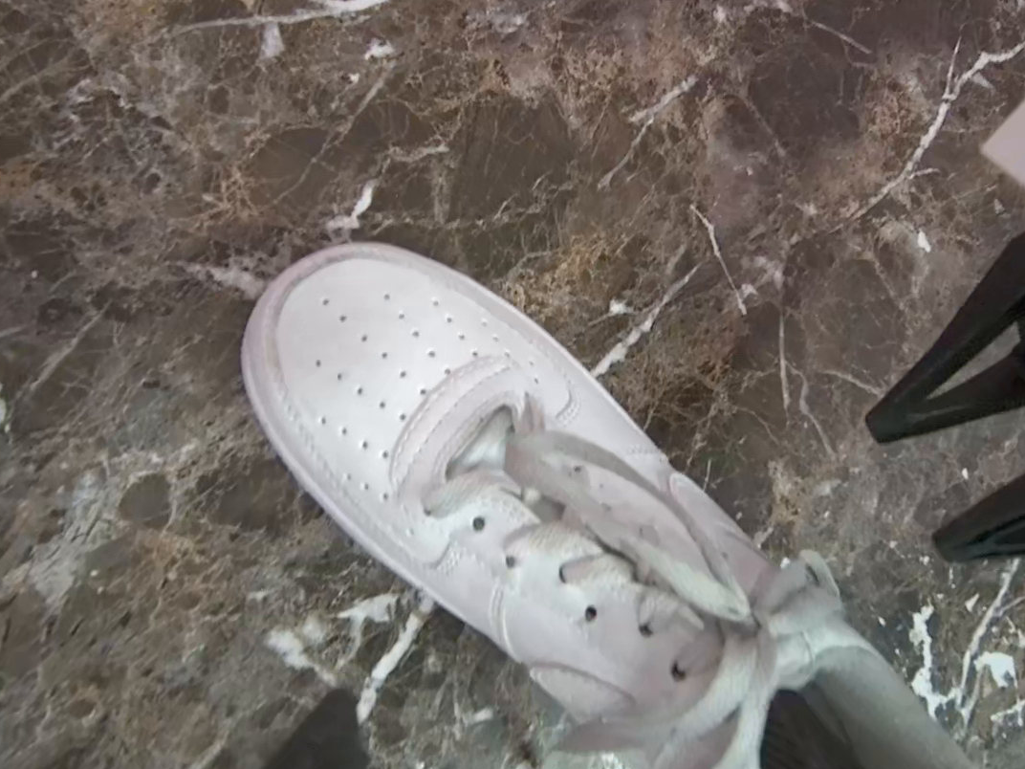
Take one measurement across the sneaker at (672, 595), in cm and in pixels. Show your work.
Actual size ≈ 7.9 cm
Endpoints: (572, 717), (734, 522)
Size in the image = sqrt((734 - 572)^2 + (717 - 522)^2) = 254 px
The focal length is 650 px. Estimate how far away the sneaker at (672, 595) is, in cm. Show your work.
Distance = focal length * actual size / size in the image = 650 * 7.9 / 254 = 20.2 cm
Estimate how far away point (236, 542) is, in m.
0.227
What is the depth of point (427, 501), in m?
0.181
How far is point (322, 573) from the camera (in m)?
0.234
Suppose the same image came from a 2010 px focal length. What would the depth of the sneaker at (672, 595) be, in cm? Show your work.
Distance = focal length * actual size / size in the image = 2010 * 7.9 / 254 = 62.5 cm
